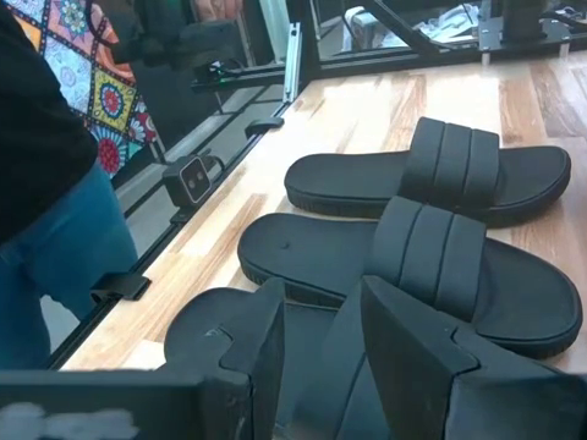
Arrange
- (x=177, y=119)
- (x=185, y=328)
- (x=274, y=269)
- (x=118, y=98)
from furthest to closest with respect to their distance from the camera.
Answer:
1. (x=177, y=119)
2. (x=118, y=98)
3. (x=274, y=269)
4. (x=185, y=328)

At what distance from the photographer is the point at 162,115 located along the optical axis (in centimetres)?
286.1

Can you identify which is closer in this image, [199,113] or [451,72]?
[451,72]

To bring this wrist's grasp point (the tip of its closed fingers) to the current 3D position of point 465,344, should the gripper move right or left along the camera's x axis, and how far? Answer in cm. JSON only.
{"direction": "right", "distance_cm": 2.1}

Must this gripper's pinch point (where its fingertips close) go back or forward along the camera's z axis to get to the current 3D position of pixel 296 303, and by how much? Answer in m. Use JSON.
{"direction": "forward", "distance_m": 0.169}

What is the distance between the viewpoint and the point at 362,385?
181 millimetres

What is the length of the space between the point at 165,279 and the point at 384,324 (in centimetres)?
32.0

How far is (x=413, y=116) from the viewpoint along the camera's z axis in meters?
0.550

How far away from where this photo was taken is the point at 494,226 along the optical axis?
0.330 meters

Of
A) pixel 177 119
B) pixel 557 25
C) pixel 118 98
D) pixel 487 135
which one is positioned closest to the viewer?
pixel 487 135

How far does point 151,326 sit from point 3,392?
311 millimetres

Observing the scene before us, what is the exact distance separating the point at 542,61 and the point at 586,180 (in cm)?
35.0

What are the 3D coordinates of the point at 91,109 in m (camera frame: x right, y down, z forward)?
(-1.163, -0.635, 2.228)

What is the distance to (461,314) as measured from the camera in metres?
0.224

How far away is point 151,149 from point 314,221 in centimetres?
259.5

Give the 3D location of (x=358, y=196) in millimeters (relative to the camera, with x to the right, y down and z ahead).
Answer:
(60, -22, 369)

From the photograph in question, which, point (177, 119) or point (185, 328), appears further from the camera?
point (177, 119)

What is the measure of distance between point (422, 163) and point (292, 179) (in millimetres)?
136

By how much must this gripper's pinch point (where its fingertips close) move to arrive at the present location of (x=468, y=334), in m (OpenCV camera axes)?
(0.024, 0.002, -0.038)

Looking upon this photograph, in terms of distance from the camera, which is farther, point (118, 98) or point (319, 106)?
point (118, 98)

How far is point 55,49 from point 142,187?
950mm

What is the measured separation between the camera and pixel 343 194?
0.375m

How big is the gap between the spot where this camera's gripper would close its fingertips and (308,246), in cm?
21.4

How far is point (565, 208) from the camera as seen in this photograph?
33.5 cm

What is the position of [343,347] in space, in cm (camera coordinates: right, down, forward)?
(2.4, 6.3, 19.4)

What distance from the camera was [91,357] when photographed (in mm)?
309

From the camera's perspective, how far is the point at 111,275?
0.380m
